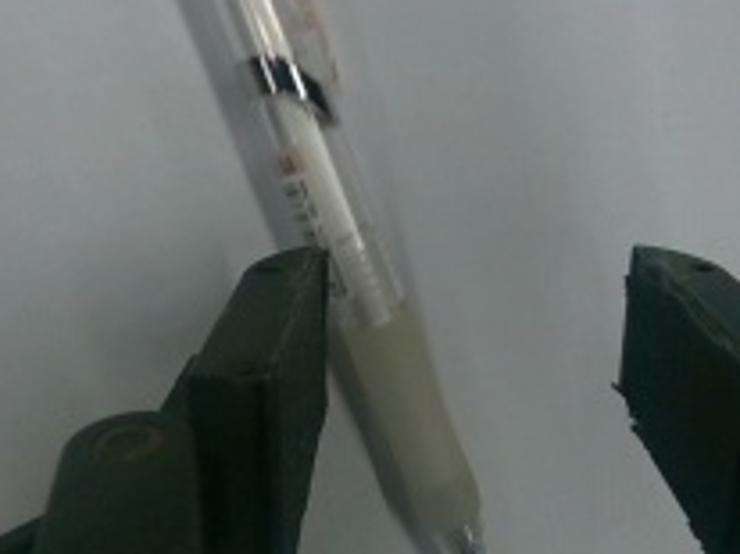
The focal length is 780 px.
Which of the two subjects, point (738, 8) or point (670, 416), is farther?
point (738, 8)

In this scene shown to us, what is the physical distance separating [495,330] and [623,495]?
0.151ft

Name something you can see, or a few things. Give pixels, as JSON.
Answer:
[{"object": "clear pen", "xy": [323, 191]}]

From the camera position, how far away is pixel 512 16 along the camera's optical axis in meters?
0.129

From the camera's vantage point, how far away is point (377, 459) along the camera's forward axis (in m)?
0.130

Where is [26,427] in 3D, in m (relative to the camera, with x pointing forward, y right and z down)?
(0.110, -0.047, 0.021)

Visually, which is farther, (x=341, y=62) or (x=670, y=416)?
(x=341, y=62)

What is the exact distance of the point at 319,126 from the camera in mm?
110

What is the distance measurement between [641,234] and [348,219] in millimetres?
63

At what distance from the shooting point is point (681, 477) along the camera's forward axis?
8.4cm

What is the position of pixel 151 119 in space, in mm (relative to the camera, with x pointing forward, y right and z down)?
(111, -31, -22)

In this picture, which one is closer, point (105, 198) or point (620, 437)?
point (105, 198)

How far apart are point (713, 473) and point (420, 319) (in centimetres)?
6.1

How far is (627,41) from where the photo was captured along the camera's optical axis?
138mm

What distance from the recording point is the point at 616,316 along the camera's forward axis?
0.474ft

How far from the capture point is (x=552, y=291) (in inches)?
5.46

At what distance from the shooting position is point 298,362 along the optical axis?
0.079 meters

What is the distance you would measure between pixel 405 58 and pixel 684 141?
59mm
